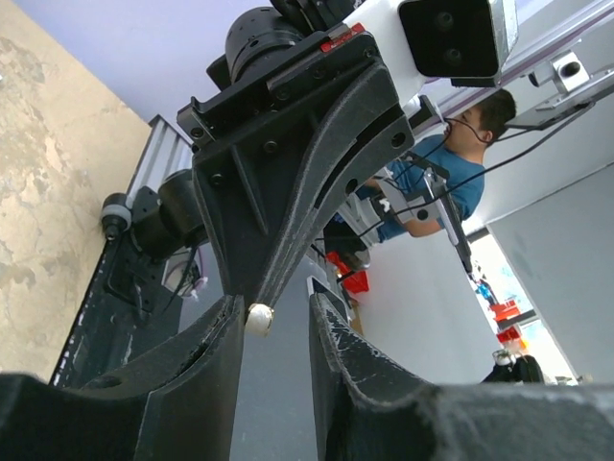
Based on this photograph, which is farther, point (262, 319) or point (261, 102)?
point (261, 102)

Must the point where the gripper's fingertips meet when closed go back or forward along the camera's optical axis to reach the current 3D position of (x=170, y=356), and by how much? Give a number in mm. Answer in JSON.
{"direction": "back", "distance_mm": 63}

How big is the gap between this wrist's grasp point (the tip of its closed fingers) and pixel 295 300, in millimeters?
702

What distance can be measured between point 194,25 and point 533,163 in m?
2.88

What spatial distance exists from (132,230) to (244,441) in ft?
1.01

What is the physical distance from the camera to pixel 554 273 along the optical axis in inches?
107.28

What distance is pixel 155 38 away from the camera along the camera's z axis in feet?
2.13

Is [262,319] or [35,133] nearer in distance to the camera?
[262,319]

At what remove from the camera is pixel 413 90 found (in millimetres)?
212

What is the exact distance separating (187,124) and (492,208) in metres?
3.31

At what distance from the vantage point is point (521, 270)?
9.366 feet

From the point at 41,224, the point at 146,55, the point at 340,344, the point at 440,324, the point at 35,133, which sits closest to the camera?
the point at 340,344

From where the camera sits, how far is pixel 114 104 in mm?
660

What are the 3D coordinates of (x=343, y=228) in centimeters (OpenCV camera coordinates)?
(13.2, -0.8, 148.8)

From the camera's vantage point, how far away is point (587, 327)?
243.8 centimetres

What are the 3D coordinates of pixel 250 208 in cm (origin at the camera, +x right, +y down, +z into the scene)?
(-2.5, -1.0, 18.3)

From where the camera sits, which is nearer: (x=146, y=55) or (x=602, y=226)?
(x=146, y=55)

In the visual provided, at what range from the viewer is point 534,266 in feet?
9.25

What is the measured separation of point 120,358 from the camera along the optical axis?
436mm

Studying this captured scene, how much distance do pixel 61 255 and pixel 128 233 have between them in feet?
0.32

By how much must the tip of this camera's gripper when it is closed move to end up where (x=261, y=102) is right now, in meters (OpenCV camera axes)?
(-0.010, -0.087, 0.047)

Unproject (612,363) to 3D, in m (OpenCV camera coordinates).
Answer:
(1.679, 0.730, 2.277)

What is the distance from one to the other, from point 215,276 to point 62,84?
356 mm

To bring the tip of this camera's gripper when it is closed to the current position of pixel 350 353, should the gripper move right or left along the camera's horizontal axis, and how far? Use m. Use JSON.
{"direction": "right", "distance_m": 0.021}

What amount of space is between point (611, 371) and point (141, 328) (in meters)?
2.65

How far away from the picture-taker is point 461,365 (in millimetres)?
2435

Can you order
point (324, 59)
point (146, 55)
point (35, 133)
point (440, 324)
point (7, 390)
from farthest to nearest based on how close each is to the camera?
point (440, 324) → point (146, 55) → point (35, 133) → point (324, 59) → point (7, 390)
